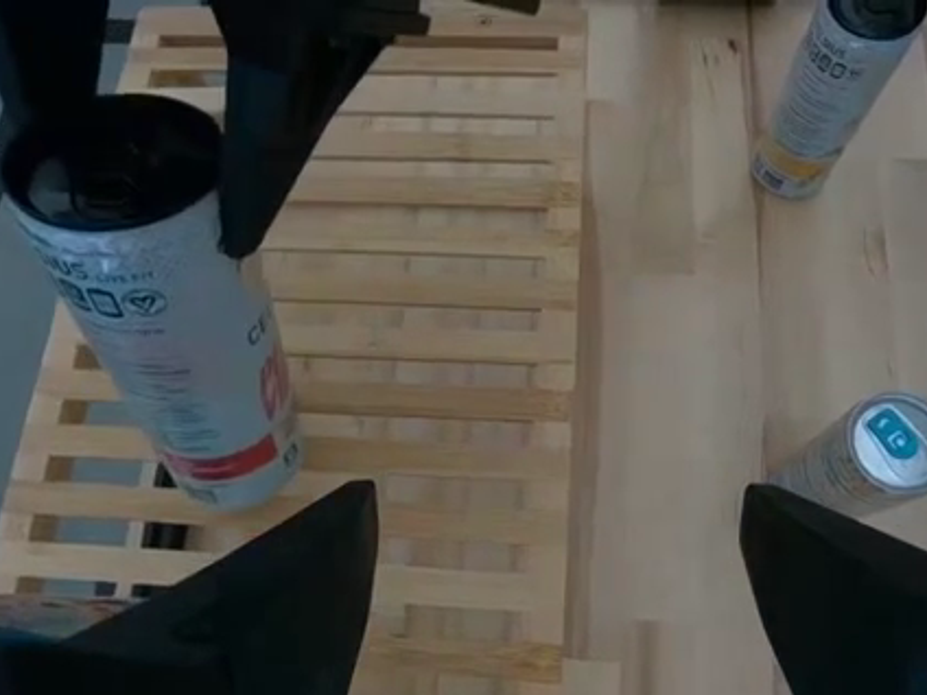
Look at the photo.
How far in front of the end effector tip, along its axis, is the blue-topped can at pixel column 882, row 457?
8in.
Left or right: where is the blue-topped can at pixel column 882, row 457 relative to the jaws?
Right.
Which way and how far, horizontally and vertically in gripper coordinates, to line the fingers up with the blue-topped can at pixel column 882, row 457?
Right by 6in, down by 3in.
